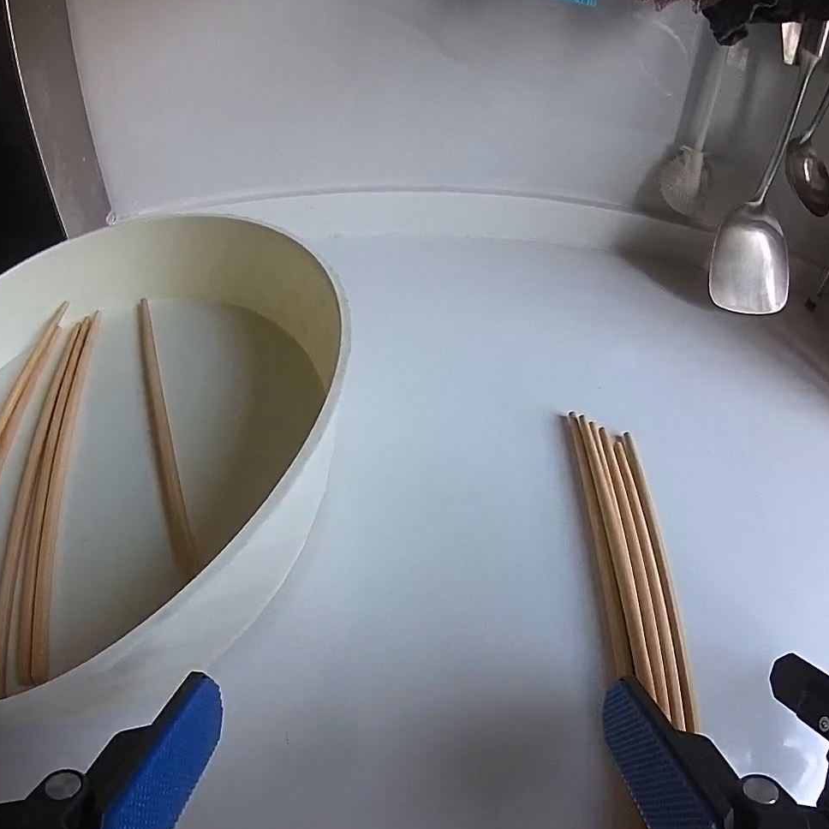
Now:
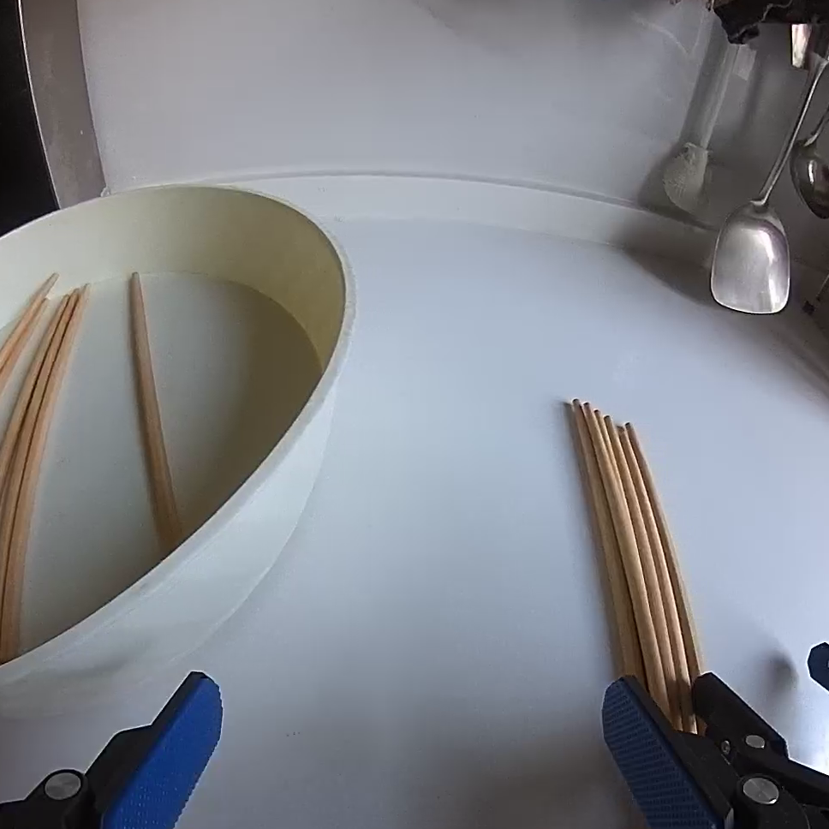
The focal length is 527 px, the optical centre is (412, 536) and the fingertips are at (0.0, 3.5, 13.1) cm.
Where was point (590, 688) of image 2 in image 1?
[584, 691]
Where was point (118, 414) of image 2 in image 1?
[133, 440]
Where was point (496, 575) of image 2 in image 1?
[493, 586]
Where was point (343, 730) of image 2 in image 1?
[346, 735]
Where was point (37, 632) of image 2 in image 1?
[65, 653]
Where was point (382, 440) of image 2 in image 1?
[383, 458]
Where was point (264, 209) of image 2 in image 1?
[260, 236]
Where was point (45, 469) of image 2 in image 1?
[67, 494]
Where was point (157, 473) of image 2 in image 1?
[171, 499]
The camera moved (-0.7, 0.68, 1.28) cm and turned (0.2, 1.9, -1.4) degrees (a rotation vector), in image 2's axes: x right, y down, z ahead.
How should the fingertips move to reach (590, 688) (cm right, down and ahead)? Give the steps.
Same point in image 1: (584, 691)
Lens distortion: noticeable, but triangulation still works here
Without the rotation = (584, 691) rotated by (-0.2, -1.9, 1.4) degrees = (561, 695)
Disparity in x = 561 − 590 = -29 px
Pixels from centre = 561 − 412 = 149 px
Depth = (focal length × move right − pixels from centre × move ahead) / disparity = (527 × (-0.7) − 149 × 1.28) / (-29) = (-368.9 − 190.72) / (-29) = -559.62 / (-29) = 19.3 cm
Right of the camera ≈ 7.0 cm
Down from the camera ≈ 6.0 cm
Offset = (right, down, depth) − fingertips = (7.0, 6.0, 19.3) − (0.0, 3.5, 13.1) = (7.0, 2.5, 6.2) cm
Would the fingertips close on that exact spot? no
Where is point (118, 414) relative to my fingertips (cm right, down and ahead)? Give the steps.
Same point in image 1: (133, 440)
Lens distortion: too large to triangulate
Depth by eye ≈ 20.5 cm
Right of the camera ≈ -13.2 cm
Down from the camera ≈ -5.4 cm
Offset = (right, down, depth) − fingertips = (-13.2, -5.4, 20.5) − (0.0, 3.5, 13.1) = (-13.2, -8.9, 7.4) cm
Would the fingertips close on that exact spot? no
